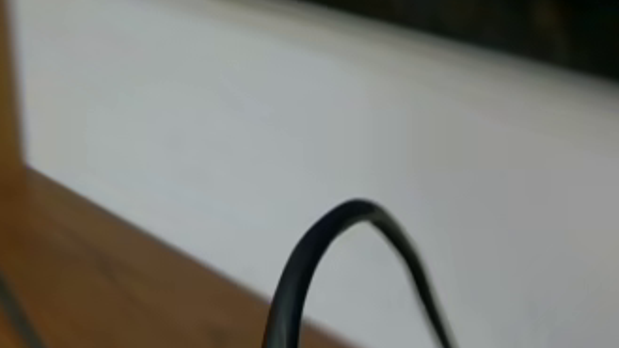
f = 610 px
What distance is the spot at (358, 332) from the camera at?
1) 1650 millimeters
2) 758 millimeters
2
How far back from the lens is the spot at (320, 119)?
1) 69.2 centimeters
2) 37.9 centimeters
1
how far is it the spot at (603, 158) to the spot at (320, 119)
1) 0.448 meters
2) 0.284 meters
2
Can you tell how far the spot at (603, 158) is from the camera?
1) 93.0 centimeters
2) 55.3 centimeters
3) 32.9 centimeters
2
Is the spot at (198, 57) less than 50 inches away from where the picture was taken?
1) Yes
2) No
1
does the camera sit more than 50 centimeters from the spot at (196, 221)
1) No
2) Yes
2
